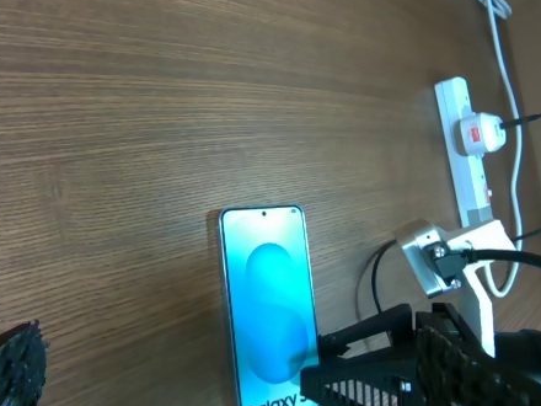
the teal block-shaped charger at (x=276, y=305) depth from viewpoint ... Not in frame.
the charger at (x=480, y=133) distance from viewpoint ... 0.50 m.
